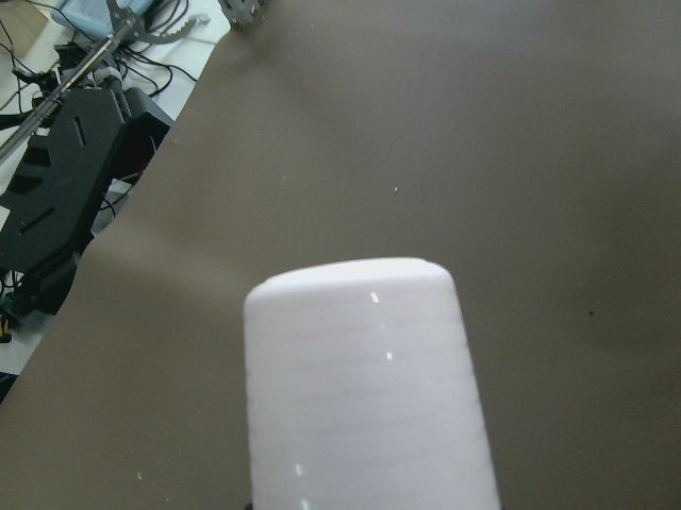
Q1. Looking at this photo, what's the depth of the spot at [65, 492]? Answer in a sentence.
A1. The distance between the lens and the spot at [65, 492] is 43.5 centimetres.

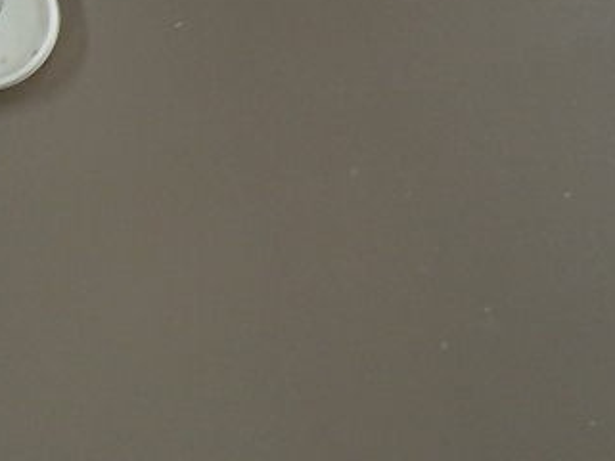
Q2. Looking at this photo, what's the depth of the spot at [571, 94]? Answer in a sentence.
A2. The distance between the lens and the spot at [571, 94] is 40.5 centimetres.

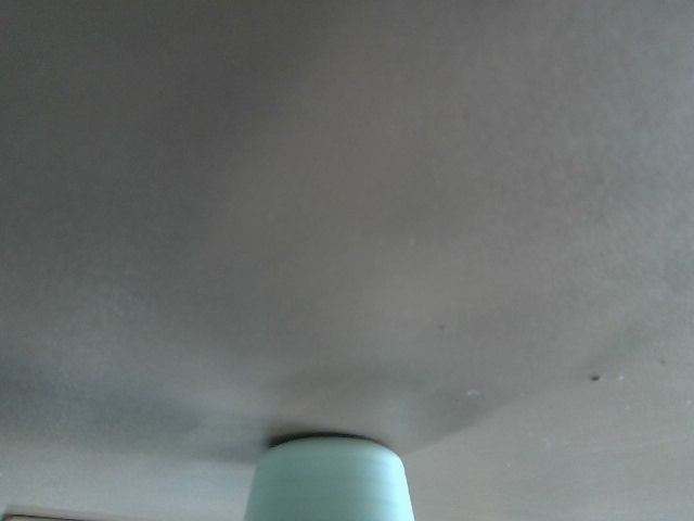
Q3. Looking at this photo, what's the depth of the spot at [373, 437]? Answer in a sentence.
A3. The distance between the lens and the spot at [373, 437] is 18.5 centimetres.

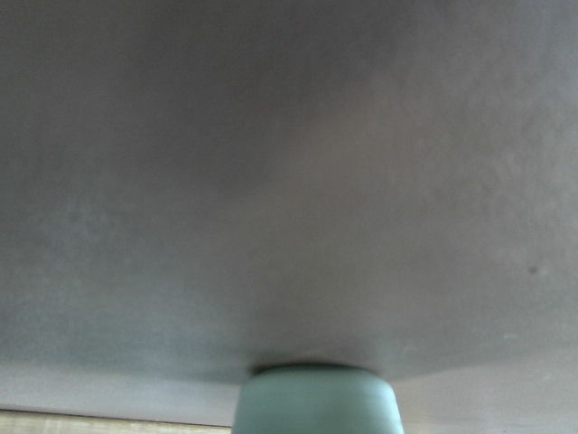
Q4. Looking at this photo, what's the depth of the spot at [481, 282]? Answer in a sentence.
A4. The distance between the lens and the spot at [481, 282] is 7.7 centimetres.

